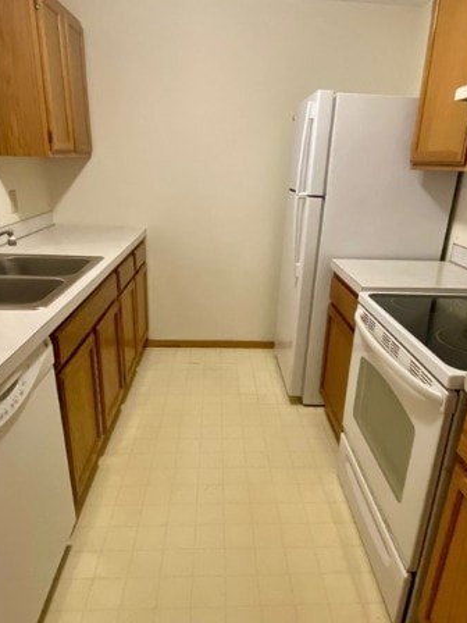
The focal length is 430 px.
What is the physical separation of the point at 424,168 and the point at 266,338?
5.55 ft

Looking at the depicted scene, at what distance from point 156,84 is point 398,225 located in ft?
5.78

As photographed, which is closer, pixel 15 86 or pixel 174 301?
pixel 15 86

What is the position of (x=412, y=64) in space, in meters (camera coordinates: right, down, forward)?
(1.12, -1.54, 2.74)

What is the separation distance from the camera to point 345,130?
2078 mm

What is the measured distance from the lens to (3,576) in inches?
40.3

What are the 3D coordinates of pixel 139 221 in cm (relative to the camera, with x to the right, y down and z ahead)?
(-65, -62, 305)

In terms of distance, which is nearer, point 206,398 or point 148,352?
point 206,398

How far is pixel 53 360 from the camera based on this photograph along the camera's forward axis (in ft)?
4.52

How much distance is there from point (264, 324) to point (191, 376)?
741 millimetres

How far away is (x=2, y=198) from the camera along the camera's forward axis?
2336mm

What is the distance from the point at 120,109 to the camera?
9.24 feet

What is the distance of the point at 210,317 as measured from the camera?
129 inches

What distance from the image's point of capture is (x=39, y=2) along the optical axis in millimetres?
2047

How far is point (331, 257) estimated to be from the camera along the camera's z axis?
7.42ft

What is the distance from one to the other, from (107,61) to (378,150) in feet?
5.85

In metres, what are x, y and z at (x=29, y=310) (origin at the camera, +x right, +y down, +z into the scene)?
(-0.64, 0.00, 1.35)

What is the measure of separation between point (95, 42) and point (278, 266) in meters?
1.82

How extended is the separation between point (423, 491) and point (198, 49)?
8.97 feet

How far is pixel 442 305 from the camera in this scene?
1621 millimetres

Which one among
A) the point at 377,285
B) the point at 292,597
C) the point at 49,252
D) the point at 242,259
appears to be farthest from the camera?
the point at 242,259

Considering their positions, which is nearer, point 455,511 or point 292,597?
point 455,511

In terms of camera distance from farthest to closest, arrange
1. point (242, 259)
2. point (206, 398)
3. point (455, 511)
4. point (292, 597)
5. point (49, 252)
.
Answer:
point (242, 259)
point (206, 398)
point (49, 252)
point (292, 597)
point (455, 511)
